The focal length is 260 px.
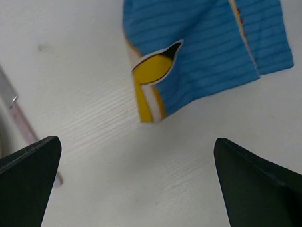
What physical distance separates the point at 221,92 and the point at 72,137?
196 millimetres

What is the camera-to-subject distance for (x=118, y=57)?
0.330 metres

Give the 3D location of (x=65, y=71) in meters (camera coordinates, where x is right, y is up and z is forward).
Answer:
(-0.109, 0.054, 0.330)

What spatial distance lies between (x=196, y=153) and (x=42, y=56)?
23.2cm

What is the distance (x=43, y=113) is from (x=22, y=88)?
4.3 centimetres

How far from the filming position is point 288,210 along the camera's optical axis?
0.073 meters

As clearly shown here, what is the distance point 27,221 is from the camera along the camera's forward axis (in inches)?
4.29

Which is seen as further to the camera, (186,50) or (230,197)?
(186,50)

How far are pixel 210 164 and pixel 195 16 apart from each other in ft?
0.591

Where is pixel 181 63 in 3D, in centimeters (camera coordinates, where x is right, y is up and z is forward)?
(3.7, 6.1, 31.9)

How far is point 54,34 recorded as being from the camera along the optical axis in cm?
33.0

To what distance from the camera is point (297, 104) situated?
12.96 inches

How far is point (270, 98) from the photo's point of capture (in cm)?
32.9

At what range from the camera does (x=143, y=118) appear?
1.052ft

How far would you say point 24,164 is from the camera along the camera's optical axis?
0.106m

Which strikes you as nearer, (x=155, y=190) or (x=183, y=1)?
(x=183, y=1)

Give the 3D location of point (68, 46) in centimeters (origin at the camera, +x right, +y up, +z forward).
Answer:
(-10.5, 8.5, 33.0)

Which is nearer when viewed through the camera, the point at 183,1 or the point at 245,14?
the point at 183,1

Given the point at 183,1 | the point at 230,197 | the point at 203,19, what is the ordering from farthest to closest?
the point at 203,19 → the point at 183,1 → the point at 230,197

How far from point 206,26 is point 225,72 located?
0.061 m

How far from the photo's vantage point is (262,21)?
0.325 meters

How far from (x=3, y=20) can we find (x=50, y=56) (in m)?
0.078

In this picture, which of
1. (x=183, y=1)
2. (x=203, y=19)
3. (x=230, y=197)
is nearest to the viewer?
(x=230, y=197)
